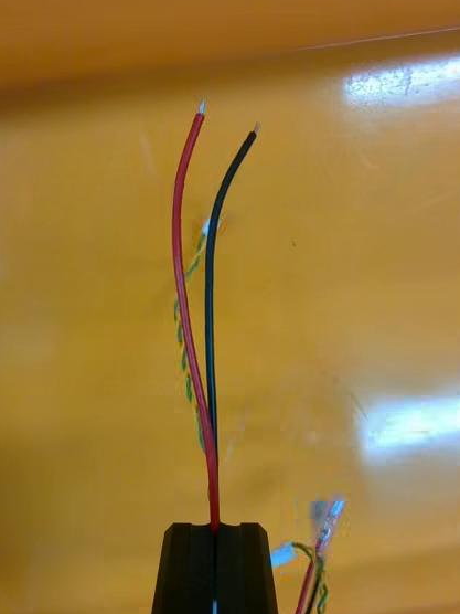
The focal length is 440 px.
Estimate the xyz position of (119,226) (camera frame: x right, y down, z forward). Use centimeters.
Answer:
(-3.8, -2.7, 14.8)

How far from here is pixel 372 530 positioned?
0.679 feet

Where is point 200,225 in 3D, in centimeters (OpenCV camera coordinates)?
(-1.0, -2.8, 15.1)

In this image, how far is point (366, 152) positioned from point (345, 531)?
170 millimetres

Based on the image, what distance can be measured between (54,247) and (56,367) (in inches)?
1.80

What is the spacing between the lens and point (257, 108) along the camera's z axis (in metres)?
0.14

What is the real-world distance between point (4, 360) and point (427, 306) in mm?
163

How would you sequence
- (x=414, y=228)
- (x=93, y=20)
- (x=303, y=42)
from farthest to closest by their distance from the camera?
(x=414, y=228)
(x=303, y=42)
(x=93, y=20)

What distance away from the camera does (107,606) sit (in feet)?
0.68

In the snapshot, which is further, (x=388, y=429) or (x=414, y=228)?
(x=388, y=429)

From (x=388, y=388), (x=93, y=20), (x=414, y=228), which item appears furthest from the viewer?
(x=388, y=388)

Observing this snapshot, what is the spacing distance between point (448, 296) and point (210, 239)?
0.10m

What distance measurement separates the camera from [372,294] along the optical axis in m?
0.17

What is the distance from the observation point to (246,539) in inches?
3.92

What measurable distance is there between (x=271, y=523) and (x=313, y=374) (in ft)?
0.26

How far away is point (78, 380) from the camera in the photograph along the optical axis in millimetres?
165

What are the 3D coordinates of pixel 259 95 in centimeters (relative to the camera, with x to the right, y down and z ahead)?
(0.9, -6.7, 14.0)

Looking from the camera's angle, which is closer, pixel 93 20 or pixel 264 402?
pixel 93 20

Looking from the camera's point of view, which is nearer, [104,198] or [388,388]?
[104,198]

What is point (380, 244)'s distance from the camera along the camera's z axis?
0.527ft

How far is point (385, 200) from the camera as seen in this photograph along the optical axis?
0.15 m

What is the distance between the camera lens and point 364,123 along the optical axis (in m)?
0.15

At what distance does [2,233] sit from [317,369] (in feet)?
0.41
